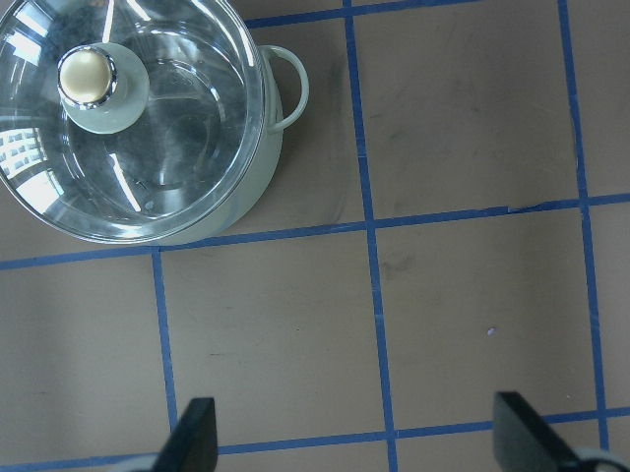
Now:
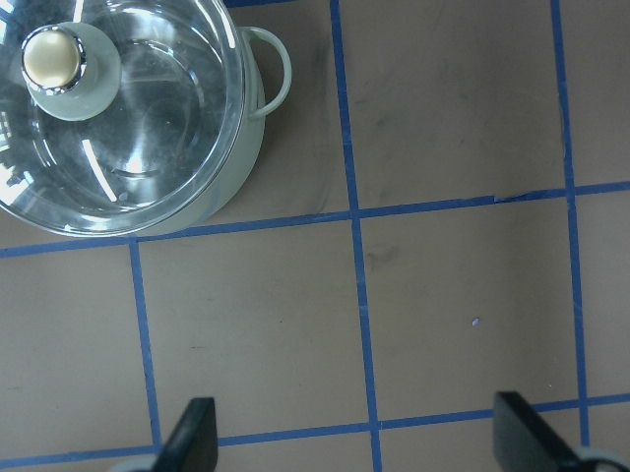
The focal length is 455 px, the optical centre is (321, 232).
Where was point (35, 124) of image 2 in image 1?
[66, 138]
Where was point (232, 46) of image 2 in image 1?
[252, 64]
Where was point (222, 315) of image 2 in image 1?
[241, 323]
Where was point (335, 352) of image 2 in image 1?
[351, 360]
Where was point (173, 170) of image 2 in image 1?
[196, 181]
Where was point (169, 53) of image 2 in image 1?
[192, 72]
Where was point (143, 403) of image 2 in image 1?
[163, 409]
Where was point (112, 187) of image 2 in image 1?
[138, 197]
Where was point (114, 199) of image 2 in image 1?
[139, 209]
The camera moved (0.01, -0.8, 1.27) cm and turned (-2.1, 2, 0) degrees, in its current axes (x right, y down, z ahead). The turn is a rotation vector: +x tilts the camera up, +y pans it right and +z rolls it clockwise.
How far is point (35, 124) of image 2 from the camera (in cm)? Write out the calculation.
Same point in image 1: (66, 138)
Lens distortion: small
Corrected for the turn = (66, 138) rotated by (2.1, -2, 0) degrees = (42, 118)
Shift in x = 42 - 35 = 7 px, too small to triangulate
Estimated depth ≈ 40.2 cm
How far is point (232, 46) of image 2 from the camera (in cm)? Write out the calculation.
Same point in image 1: (252, 64)
Lens distortion: small
Corrected for the turn = (252, 64) rotated by (2.1, -2, 0) degrees = (235, 44)
Shift in x = 235 - 232 = 3 px, too small to triangulate
Estimated depth ≈ 35.6 cm
